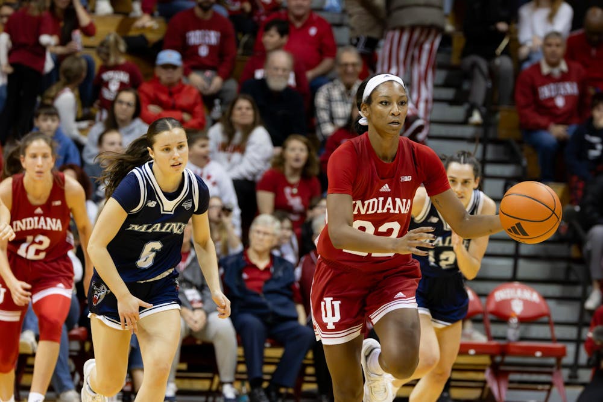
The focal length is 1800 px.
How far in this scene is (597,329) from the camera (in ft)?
46.7

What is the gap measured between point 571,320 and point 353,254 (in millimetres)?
8788

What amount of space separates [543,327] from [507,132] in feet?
13.1

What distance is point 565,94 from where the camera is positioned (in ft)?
66.5

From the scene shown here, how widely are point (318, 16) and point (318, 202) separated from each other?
14.2 ft

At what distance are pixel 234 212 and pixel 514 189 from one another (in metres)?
7.69

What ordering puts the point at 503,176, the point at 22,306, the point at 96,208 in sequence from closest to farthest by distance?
the point at 22,306, the point at 96,208, the point at 503,176

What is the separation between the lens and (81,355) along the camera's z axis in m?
14.9

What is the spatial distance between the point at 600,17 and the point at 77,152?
7.05m

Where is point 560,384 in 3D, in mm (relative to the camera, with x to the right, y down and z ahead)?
(2190, 1550, 15242)

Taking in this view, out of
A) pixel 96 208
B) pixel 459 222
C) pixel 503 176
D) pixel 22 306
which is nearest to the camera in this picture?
pixel 459 222

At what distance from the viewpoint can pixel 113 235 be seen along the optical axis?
9.89 metres

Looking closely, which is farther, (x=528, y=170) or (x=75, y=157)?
(x=528, y=170)

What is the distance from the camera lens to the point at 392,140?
9.57 meters

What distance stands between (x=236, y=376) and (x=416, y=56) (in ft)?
15.4

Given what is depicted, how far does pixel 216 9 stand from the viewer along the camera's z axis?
69.4ft

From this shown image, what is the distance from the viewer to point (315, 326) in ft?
33.3

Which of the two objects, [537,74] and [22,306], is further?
[537,74]

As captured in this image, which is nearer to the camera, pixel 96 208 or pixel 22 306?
pixel 22 306

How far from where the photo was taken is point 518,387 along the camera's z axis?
52.7 feet

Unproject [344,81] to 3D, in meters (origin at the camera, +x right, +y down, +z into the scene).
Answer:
(0.46, -1.28, 19.31)

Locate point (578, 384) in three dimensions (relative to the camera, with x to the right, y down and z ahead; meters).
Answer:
(2.63, 1.74, 17.09)

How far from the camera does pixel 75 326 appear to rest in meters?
14.7
